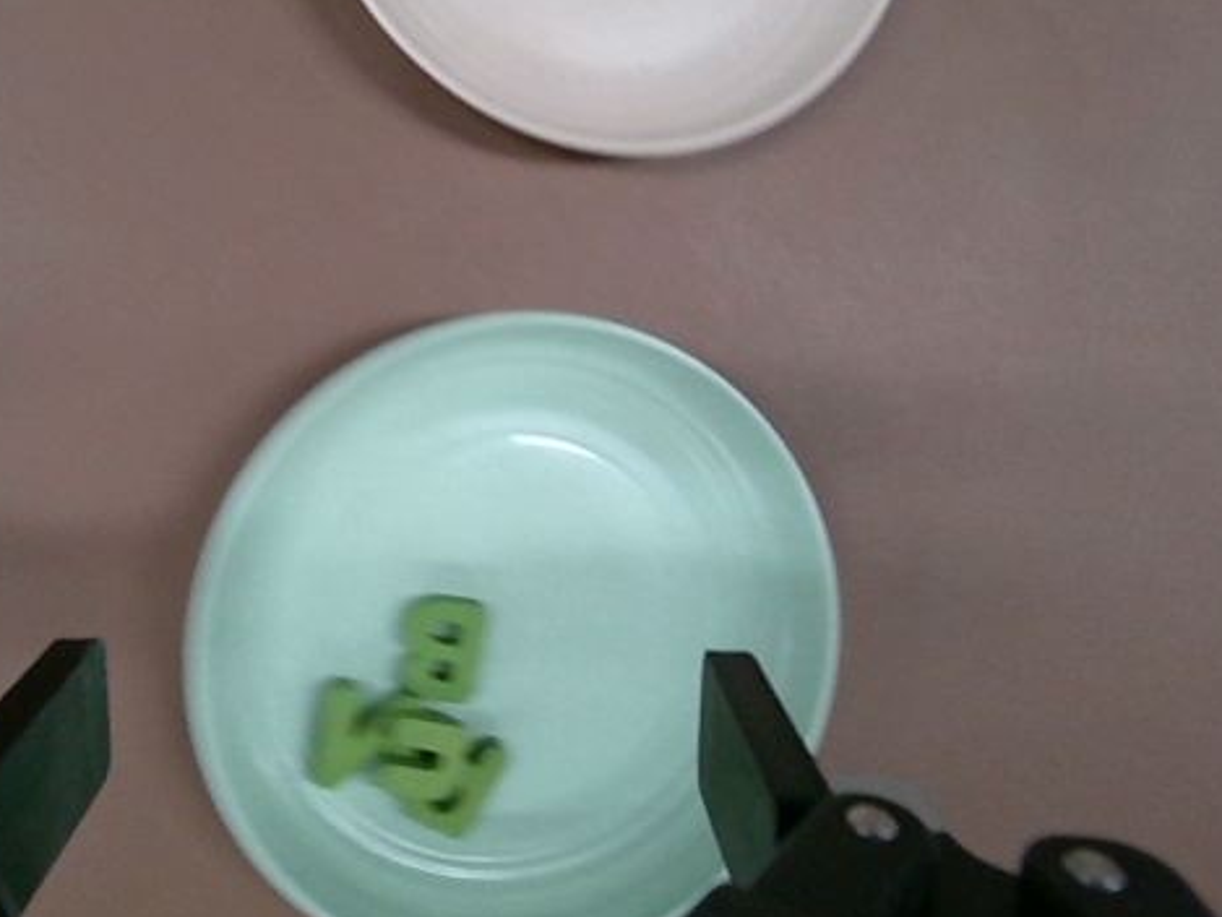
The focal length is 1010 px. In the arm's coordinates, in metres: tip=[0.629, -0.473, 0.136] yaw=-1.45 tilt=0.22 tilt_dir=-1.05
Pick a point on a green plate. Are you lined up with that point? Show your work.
Green plate: at (551, 467)
Where the gripper would land: (340, 525)
Error right in the picture ~ 0.065 m
Error up in the picture ~ 0.014 m
Picture right, in the arm's axes = (cos(yaw), sin(yaw)) = (cos(-1.45), sin(-1.45)) = (0.121, -0.993)
Picture up, in the arm's axes = (-sin(yaw), cos(yaw)) = (0.993, 0.121)
Move = error right * picture right + error up * picture up = 0.065 * (0.121, -0.993) + 0.014 * (0.993, 0.121) = (0.022, -0.063) m
Target = tip + move = (0.629, -0.473) + (0.022, -0.063) = (0.651, -0.536) m
Distance to move = sqrt(0.022**2 + (-0.063)**2) = 0.067 m
Lined up (within 0.02 m)? 0.067 >= 0.02, so no
